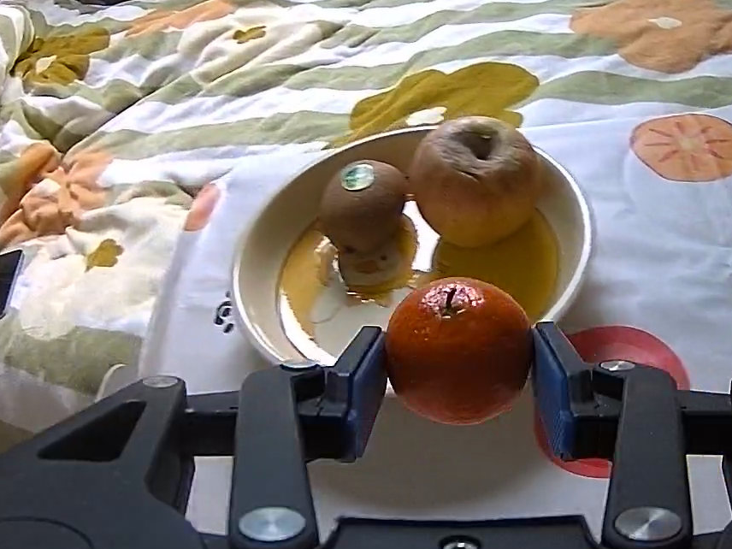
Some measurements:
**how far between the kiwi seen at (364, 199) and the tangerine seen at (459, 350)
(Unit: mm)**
approximately 235 mm

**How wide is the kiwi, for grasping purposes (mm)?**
approximately 48 mm

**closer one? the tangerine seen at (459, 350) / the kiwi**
the tangerine

